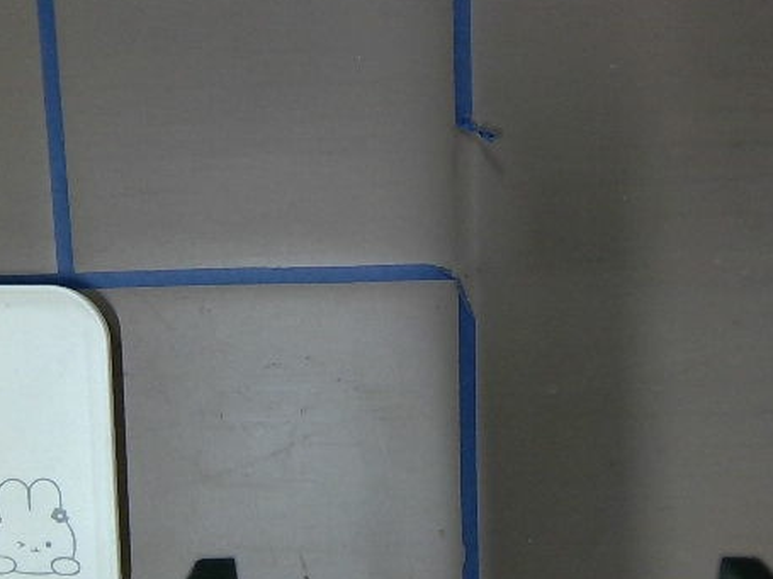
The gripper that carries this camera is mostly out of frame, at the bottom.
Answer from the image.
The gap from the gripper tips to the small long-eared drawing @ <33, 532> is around 0.428 m.
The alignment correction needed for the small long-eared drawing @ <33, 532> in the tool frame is 0.258 m to the left and 0.130 m down.
